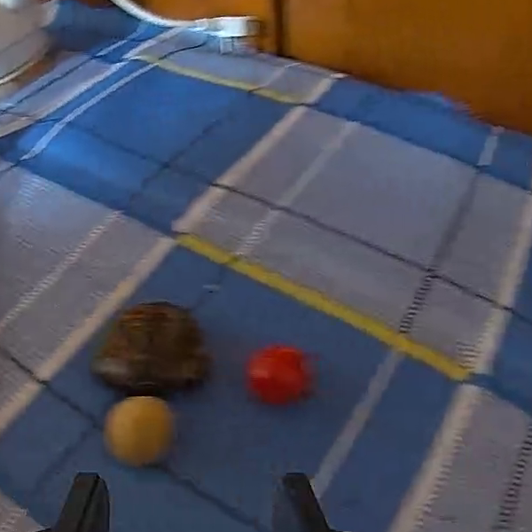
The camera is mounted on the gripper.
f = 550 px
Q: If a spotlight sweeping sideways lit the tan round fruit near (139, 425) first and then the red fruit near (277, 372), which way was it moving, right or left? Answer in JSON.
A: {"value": "right"}
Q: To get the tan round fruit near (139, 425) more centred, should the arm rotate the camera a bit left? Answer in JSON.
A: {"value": "yes"}
